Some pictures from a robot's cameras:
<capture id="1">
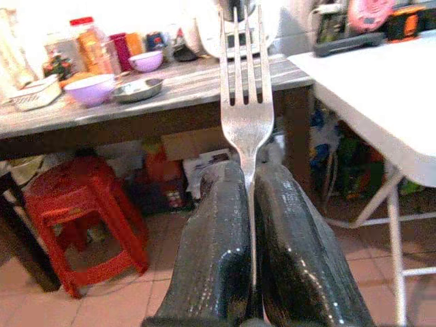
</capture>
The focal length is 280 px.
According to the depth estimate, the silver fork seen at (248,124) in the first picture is 11.3 cm from the camera.
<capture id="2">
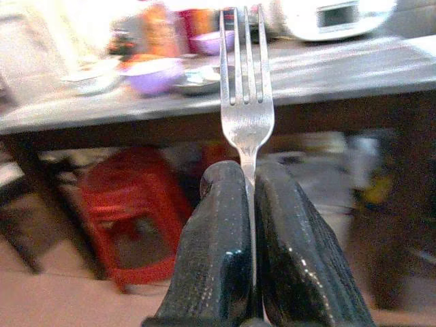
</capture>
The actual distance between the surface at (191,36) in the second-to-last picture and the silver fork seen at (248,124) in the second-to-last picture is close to 118.1 cm.
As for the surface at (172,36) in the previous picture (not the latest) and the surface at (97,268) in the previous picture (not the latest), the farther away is the surface at (172,36) in the previous picture (not the latest).
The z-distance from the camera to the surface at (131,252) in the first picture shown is 106.1 cm.
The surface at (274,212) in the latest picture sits 6.7 cm from the camera.
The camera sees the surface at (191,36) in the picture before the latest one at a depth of 117.2 cm.
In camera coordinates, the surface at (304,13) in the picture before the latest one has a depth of 119.1 cm.
